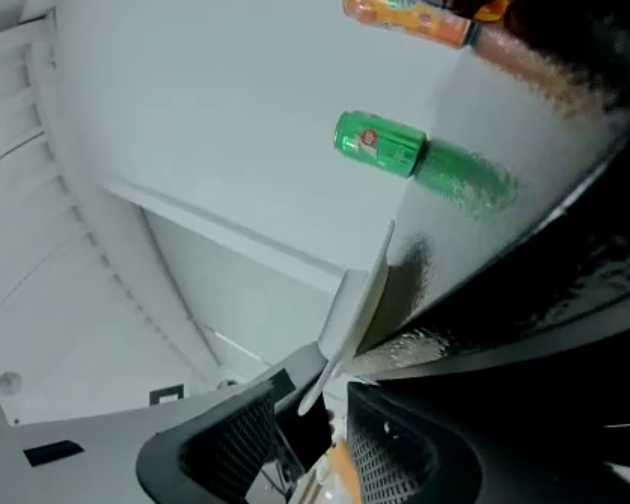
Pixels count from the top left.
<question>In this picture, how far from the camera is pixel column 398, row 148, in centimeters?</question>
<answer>It's about 25.8cm away.</answer>
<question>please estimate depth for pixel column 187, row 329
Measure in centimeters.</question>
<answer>I'd say 236.7cm.</answer>
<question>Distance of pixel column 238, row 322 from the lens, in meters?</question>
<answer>The depth is 1.613m.</answer>
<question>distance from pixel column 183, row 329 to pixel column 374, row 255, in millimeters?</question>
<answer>Somewhere around 2587mm.</answer>
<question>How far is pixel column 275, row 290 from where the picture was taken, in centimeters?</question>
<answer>Roughly 111.8cm.</answer>
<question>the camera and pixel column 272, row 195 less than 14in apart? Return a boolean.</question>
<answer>False</answer>
